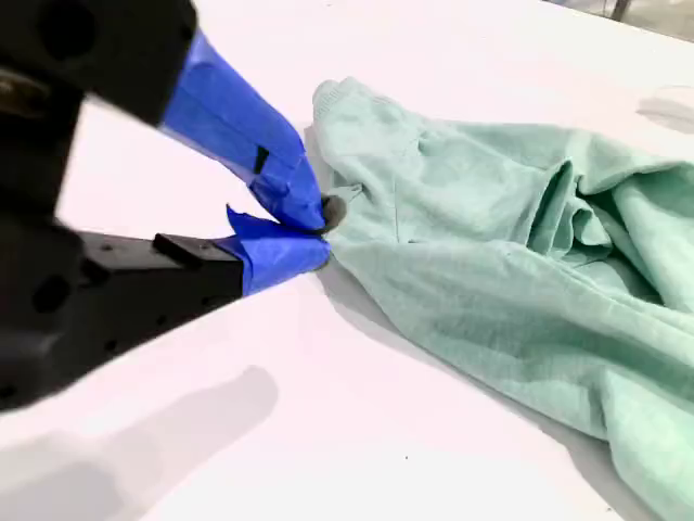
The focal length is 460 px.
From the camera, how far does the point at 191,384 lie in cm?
14.9

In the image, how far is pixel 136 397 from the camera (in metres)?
0.145

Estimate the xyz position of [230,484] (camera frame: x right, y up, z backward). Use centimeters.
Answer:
(-3.7, -6.8, -12.7)

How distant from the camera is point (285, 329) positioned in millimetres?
168

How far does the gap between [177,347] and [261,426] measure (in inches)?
1.74

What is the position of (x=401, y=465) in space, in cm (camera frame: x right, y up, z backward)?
(0.9, -6.6, -13.3)

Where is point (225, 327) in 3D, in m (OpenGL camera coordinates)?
(-0.052, -0.030, -0.168)

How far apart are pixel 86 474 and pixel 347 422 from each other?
0.230 feet

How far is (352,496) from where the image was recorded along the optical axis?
12.6cm

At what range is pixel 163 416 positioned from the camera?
141mm

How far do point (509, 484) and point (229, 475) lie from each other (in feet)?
0.250

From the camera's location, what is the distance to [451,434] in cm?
14.0

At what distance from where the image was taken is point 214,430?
0.453ft

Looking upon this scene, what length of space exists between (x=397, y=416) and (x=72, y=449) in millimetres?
91

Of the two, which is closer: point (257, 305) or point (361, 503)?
point (361, 503)

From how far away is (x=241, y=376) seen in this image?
0.152 meters

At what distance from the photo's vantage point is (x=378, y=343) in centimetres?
16.5
